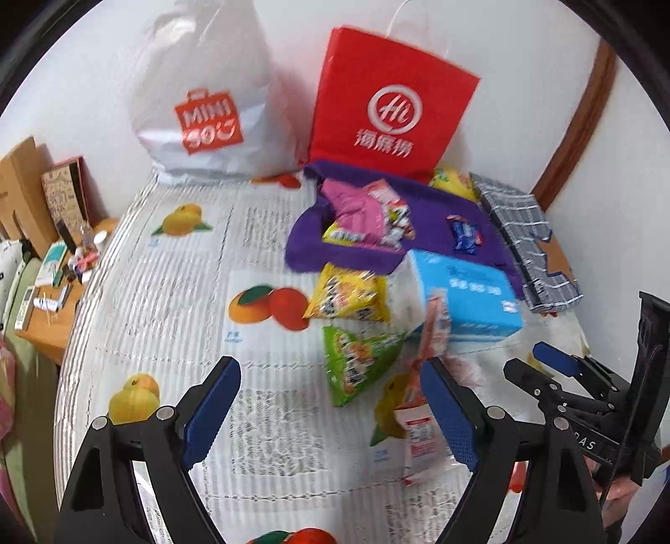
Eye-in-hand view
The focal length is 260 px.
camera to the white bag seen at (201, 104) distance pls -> 23.7 cm
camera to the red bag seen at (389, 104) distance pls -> 31.1 cm
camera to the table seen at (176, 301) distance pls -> 23.1 cm
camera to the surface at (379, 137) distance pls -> 35.9 cm
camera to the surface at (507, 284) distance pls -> 27.6 cm
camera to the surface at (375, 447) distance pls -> 19.0 cm
